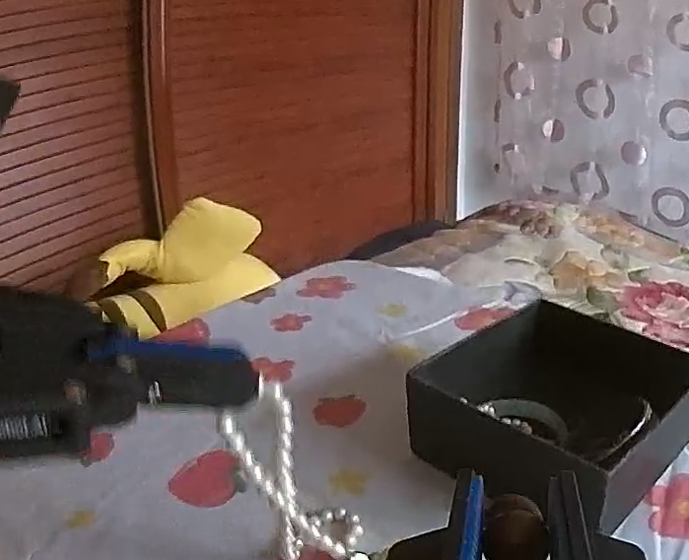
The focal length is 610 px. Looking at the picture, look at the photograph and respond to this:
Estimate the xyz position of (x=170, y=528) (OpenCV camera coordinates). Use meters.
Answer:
(-0.101, 0.127, 0.300)

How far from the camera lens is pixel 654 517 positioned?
0.26 m

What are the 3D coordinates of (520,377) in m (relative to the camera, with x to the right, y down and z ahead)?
(0.113, 0.063, 0.377)

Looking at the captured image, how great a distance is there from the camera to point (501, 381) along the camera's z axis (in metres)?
0.37

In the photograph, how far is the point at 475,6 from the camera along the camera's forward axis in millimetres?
2185

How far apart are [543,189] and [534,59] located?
51.0 centimetres

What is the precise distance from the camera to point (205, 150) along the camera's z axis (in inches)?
39.97

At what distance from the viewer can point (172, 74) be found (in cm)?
92.7

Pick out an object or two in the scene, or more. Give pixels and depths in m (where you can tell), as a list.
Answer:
- black box (559, 404): 0.361 m
- pearl necklace (282, 464)

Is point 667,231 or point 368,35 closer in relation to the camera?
point 368,35

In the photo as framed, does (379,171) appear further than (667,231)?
No

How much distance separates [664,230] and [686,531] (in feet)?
6.42

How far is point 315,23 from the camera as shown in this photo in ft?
3.66

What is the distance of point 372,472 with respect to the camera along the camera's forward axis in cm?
32.7

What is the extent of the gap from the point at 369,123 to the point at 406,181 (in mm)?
197

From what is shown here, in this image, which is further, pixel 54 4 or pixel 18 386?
pixel 54 4

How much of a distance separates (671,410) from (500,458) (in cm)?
8.9

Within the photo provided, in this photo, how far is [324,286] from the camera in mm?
573
